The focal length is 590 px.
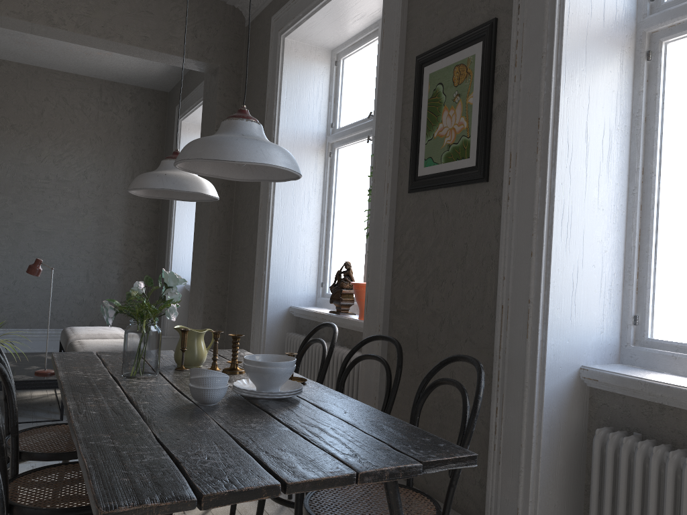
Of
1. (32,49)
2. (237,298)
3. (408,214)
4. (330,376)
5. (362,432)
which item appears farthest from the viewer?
(32,49)

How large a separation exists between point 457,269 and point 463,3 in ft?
3.55

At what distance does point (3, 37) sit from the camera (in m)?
5.95

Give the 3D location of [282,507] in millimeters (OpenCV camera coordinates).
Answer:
(-425, 1223, 2900)

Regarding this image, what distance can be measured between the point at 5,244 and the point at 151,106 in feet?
7.72

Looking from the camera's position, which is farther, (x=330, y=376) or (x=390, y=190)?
(x=330, y=376)

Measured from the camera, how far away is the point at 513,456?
77.9 inches

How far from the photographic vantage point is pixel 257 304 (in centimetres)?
418

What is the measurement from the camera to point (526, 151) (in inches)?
79.4

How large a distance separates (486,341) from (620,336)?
0.47 m

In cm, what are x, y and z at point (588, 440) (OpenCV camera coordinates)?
(74, 62, 202)

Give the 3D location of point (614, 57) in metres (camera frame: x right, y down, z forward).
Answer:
(0.86, -0.70, 2.08)

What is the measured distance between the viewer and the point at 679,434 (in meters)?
1.74

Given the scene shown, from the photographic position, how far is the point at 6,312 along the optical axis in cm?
669

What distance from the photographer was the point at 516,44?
6.84ft

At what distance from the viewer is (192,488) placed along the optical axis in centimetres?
121

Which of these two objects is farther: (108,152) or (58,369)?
(108,152)

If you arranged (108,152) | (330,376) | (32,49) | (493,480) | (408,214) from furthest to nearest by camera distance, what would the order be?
(108,152) → (32,49) → (330,376) → (408,214) → (493,480)

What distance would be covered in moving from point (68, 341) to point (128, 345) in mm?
3486

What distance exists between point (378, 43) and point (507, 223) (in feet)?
6.93

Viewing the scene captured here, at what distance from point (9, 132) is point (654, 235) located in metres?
6.97

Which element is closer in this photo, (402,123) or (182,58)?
(402,123)

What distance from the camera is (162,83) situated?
719cm
